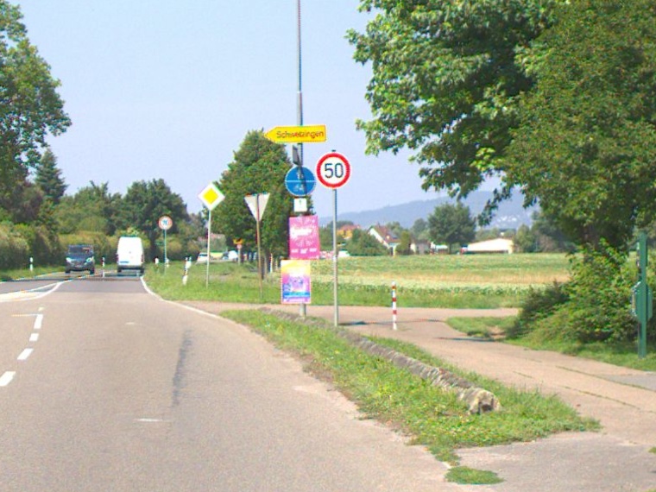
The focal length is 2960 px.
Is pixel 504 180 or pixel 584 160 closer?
pixel 584 160

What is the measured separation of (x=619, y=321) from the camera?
4872cm

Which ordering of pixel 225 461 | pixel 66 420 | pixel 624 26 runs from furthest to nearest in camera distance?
pixel 624 26, pixel 66 420, pixel 225 461

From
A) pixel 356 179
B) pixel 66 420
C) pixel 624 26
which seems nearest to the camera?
pixel 66 420

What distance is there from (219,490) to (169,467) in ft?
5.54

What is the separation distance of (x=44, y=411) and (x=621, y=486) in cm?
810

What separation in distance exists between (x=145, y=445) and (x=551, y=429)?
11.7 feet

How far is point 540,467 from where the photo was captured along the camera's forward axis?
19971 millimetres

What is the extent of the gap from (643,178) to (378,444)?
20446mm

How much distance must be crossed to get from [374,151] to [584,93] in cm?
623

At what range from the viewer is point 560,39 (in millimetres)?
51769

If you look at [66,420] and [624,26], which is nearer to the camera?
[66,420]

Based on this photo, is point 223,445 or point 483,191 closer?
point 223,445

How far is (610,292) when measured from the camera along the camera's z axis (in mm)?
49306

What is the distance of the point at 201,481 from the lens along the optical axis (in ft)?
61.6

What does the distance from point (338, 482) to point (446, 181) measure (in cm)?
3795

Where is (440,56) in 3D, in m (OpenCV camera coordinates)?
(1.98, -3.30, 52.10)

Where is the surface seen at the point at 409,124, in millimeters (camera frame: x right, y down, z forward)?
(1473, -2173, 53371)

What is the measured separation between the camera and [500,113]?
53.0m

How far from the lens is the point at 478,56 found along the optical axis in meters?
51.4

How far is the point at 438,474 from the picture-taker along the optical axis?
64.3 feet

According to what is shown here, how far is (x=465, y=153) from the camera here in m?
53.4

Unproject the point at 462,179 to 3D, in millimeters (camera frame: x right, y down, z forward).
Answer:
(2507, -1242, 55379)
